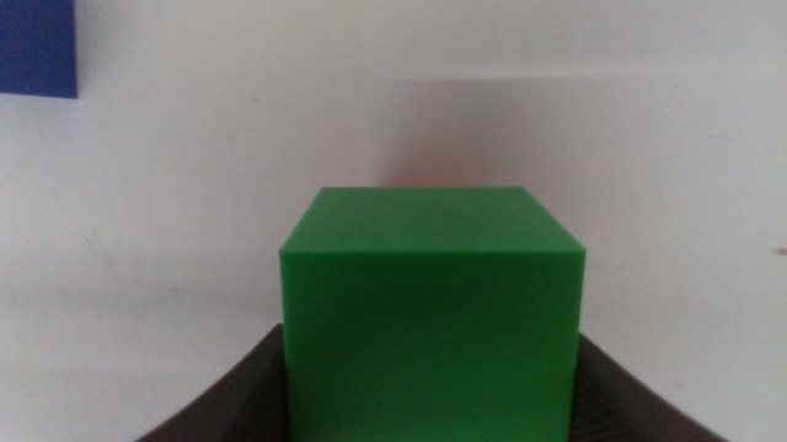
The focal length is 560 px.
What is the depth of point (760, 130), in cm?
21.4
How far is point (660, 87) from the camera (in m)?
0.215
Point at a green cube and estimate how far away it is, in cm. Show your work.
Position in the image: (433, 271)
Opposite edges: (284, 314), (578, 314)
Apparent size = 578 − 284 = 294 px
Physical size ≈ 5.4 cm
Depth = focal length × physical size ÷ apparent size = 560 × 5.4 ÷ 294 = 10.3 cm
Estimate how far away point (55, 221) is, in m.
0.231
